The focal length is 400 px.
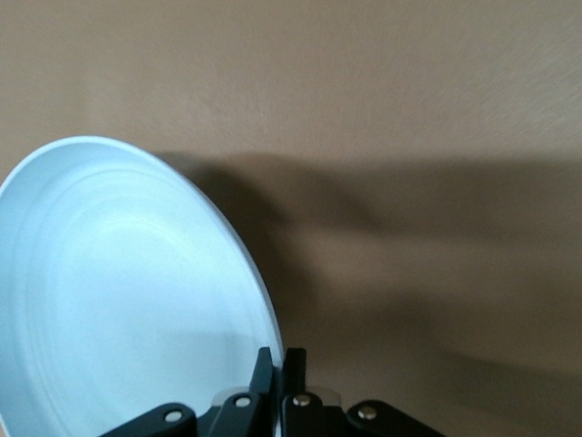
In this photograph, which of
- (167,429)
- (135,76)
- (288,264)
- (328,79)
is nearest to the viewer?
(167,429)

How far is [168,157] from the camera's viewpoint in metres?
0.222

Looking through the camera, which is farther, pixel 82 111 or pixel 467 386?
pixel 82 111

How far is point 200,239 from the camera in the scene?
187 mm

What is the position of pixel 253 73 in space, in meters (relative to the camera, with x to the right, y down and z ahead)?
(-0.017, -0.067, 0.186)

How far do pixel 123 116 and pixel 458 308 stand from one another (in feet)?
0.678

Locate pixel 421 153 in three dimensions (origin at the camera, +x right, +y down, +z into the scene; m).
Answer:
(0.051, -0.025, 0.152)

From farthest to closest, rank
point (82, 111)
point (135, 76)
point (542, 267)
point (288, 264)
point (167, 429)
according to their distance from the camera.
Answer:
point (82, 111) > point (135, 76) > point (288, 264) > point (542, 267) > point (167, 429)

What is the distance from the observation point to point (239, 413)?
4.35 inches

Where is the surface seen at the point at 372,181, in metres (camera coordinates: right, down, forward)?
(0.034, -0.015, 0.164)

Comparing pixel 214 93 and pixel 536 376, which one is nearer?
pixel 536 376

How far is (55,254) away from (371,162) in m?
0.182

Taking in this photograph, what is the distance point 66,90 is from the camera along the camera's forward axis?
0.259m

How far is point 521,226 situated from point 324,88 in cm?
9.5

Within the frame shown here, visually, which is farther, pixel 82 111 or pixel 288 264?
pixel 82 111

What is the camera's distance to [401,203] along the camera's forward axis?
160 millimetres

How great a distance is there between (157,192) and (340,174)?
8.7 centimetres

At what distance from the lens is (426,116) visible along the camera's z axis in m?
0.149

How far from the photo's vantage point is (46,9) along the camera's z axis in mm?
257

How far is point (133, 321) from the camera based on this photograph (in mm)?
217

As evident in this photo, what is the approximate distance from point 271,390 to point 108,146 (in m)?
0.122

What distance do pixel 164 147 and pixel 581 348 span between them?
0.212 meters

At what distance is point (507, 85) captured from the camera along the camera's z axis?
0.133 metres
